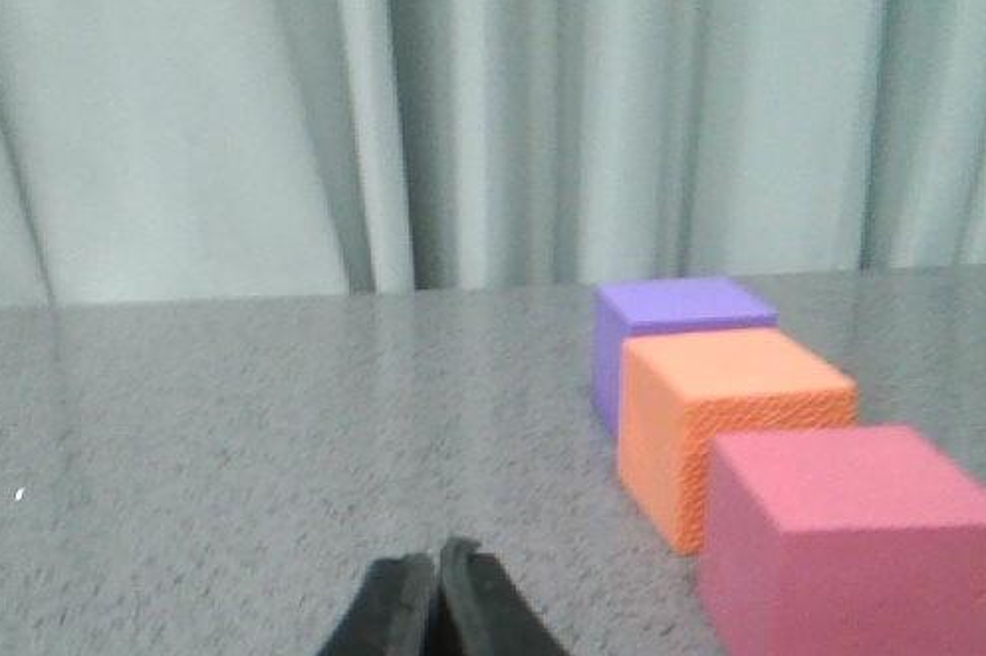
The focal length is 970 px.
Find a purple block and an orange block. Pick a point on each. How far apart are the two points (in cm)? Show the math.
Purple block: at (653, 308), depth ≈ 41.4 cm
Orange block: at (693, 387), depth ≈ 32.5 cm
Gap in the image plane ≈ 3.5 cm
Depth gap = 41.4 - 32.5 = 8.9 cm
Total distance = √(gap in the image plane² + depth gap²) = √(3.5² + 8.9²) = 9.6 cm
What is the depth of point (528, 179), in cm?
65.9
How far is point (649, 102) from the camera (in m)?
0.631
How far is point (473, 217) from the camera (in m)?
0.651
